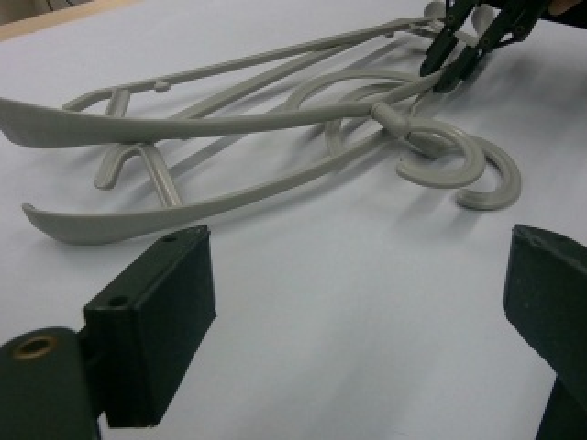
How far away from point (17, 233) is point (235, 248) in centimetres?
11.6

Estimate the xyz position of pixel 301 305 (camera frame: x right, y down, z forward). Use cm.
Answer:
(0.4, 4.2, 19.5)

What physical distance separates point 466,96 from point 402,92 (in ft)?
0.292

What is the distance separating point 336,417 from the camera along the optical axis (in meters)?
0.159

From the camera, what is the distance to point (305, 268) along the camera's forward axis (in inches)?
8.26

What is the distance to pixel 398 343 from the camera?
0.593ft

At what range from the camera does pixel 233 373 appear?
17.2 centimetres

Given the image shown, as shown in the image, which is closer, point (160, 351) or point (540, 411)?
point (160, 351)

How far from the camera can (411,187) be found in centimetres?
25.6

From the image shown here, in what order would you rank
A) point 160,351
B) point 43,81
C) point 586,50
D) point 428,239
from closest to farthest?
point 160,351 < point 428,239 < point 43,81 < point 586,50

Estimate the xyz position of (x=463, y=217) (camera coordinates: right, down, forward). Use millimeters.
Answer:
(105, -2, 238)

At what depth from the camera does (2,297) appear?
0.644 ft

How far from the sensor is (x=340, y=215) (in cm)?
23.7

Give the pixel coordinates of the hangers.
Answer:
(243, 118)

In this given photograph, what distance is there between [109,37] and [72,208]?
9.33 inches

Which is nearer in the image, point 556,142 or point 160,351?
point 160,351

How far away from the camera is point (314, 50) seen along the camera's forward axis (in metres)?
0.363

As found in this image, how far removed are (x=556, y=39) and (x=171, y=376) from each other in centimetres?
54.5
